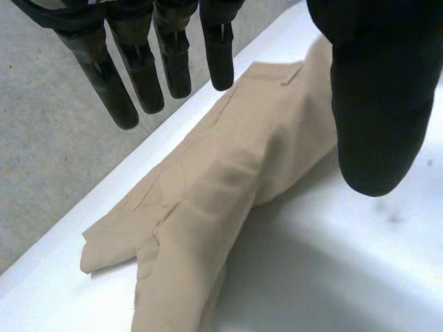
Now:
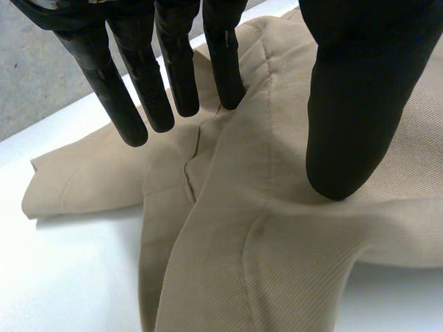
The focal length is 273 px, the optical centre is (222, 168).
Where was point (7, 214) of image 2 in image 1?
[75, 270]
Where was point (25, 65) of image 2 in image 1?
[71, 157]
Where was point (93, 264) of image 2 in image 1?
[122, 293]
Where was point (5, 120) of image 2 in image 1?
[65, 199]
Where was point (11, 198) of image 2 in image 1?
[76, 258]
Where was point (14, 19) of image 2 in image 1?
[59, 128]
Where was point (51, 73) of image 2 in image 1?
[89, 157]
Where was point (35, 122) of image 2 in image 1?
[85, 195]
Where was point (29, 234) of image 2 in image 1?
[88, 281]
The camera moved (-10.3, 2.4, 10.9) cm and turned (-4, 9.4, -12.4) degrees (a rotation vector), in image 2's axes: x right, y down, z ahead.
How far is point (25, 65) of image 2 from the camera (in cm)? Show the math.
Same point in image 1: (71, 157)
Lens distortion: small
With the camera's turn undone = (71, 157) rotated by (4, -9.4, 12.4) degrees = (14, 94)
Parallax in y = 94 - 65 = 29 px
Pixels from centre = 94 - 168 = -74 px
Depth = (focal length × move down - pixels from centre × move ahead) / parallax = (273 × 2.4 - (-74) × 10.9) / 29 = (655.2 - (-806.6)) / 29 = 1461.8 / 29 = 50.4 cm
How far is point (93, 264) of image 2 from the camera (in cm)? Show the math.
Same point in image 1: (122, 293)
Lens distortion: small
With the camera's turn undone = (122, 293) rotated by (4, -9.4, 12.4) degrees = (47, 250)
Parallax in x = 47 - 93 = -46 px
Pixels from centre = 47 - 222 = -175 px
Depth = (focal length × move right - pixels from centre × move ahead) / parallax = (273 × (-10.3) - (-175) × 10.9) / (-46) = (-2811.9 - (-1907.5)) / (-46) = -904.4 / (-46) = 19.7 cm
